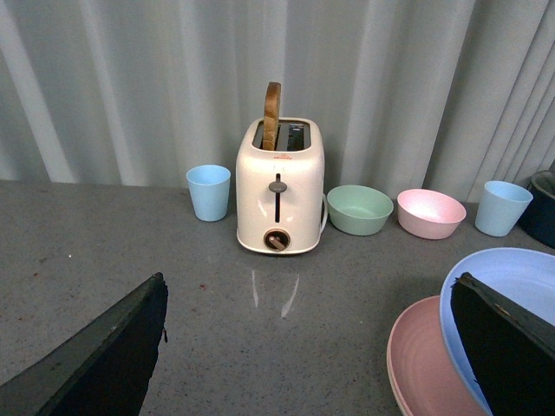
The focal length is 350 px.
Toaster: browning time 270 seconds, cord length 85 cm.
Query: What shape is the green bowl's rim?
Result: Round
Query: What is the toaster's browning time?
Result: The toaster's browning time is 270 seconds.
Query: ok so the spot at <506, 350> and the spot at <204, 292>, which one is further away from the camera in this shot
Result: the spot at <204, 292>
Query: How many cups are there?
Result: There are two cups.
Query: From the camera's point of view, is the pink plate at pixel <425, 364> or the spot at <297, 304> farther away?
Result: the spot at <297, 304>
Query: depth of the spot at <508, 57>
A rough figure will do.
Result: around 0.56 m
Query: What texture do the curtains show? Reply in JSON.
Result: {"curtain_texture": "vertical folds"}
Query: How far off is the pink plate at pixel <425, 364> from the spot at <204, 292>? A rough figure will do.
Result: around 0.29 m
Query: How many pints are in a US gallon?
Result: Eight pints
